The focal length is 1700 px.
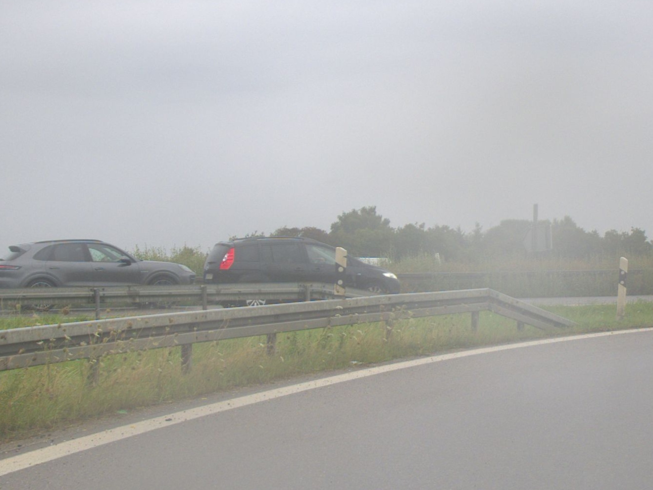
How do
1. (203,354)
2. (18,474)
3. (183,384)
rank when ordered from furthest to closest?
(203,354) → (183,384) → (18,474)

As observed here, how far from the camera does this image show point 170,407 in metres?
14.2

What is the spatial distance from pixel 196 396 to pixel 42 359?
231 centimetres

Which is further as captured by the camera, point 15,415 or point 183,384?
point 183,384

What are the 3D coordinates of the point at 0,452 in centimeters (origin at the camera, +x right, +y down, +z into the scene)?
(-215, 136, 1120)

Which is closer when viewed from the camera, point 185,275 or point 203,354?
point 203,354

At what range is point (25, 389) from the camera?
1230 centimetres

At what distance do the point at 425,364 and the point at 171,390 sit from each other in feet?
15.9

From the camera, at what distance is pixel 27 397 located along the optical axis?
12.2 m

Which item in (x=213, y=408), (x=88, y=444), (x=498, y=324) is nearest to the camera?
(x=88, y=444)

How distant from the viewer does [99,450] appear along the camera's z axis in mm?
11411

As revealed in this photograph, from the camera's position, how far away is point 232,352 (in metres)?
18.7

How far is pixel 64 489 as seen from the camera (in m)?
9.69

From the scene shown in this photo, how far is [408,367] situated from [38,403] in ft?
23.4

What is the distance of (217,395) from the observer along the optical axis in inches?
598

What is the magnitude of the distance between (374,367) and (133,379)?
4.45m

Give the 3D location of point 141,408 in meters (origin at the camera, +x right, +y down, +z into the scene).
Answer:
(-1.51, 1.32, 13.83)

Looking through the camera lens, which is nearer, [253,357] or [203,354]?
[203,354]

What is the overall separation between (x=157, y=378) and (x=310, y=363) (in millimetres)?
3249

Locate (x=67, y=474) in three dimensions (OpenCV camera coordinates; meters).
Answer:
(-1.57, 1.38, 10.26)

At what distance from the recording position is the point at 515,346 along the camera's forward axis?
22.5 m

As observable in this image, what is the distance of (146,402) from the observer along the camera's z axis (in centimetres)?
1387

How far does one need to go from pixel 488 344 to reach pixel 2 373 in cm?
1128
